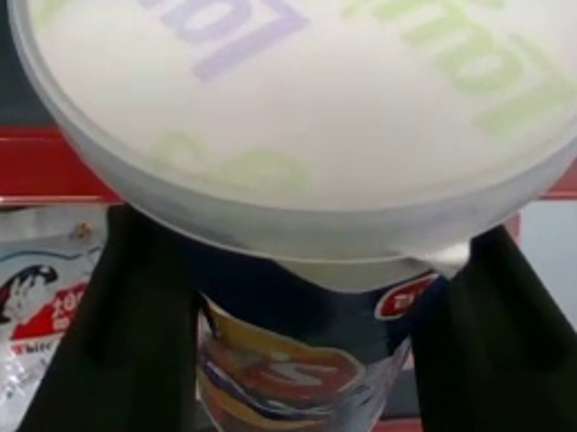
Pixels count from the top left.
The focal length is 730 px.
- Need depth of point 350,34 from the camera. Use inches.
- 2.8 in
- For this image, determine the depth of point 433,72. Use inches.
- 2.8 in
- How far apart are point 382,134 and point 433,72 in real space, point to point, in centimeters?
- 0.8 cm
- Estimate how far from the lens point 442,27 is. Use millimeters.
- 71 mm
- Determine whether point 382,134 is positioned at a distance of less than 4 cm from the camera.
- No
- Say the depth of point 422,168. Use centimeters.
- 6.7 cm
